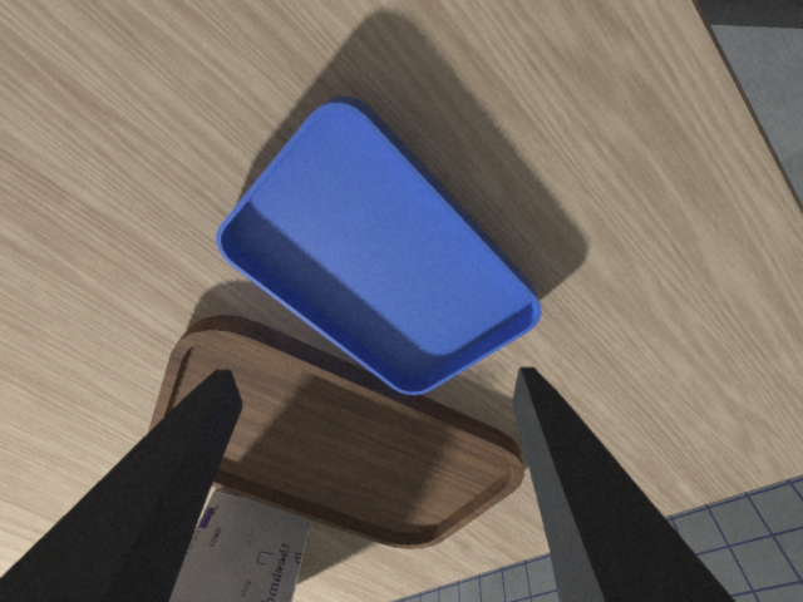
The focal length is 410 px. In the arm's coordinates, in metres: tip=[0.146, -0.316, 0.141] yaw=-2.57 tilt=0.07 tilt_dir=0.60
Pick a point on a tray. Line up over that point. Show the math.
Tray: pixel (377, 252)
Where the gripper would land: (397, 260)
Gap right in the image ≈ -0.009 m
Gap up in the image ≈ 0.005 m
Image right, in the arm's axes = (cos(yaw), sin(yaw)) = (cos(-2.57), sin(-2.57)) = (-0.841, -0.541)
Image up, in the arm's axes = (-sin(yaw), cos(yaw)) = (0.541, -0.841)
Move = gap right × image right + gap up × image up = -0.009 × (-0.841, -0.541) + 0.005 × (0.541, -0.841) = (0.010, 0.001) m
New position = tip + move = (0.146, -0.316) + (0.010, 0.001) = (0.156, -0.315) m
Distance to move = √(0.010² + 0.001²) = 0.010 m
Lined up already (within 0.02 m)? 0.010 < 0.02, so yes
